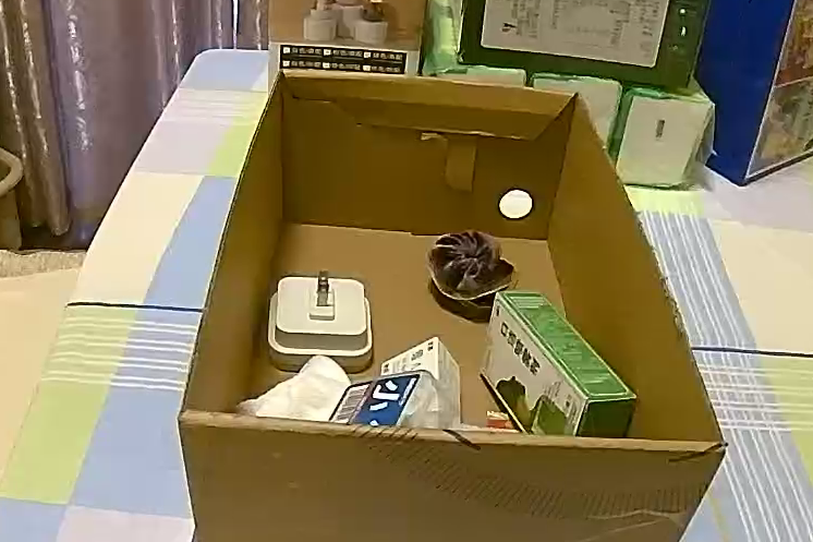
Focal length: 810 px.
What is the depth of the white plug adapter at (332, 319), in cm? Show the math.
Physical size: about 6.3 cm
Endpoints: (269, 315), (372, 323)
Size in the image = sqrt((372 - 269)^2 + (323 - 315)^2) = 103 px
Distance = focal length * physical size / size in the image = 810 * 6.3 / 103 = 49.5 cm
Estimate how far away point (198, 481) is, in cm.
31.3
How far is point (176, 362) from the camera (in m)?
0.504
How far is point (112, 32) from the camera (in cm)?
157.9
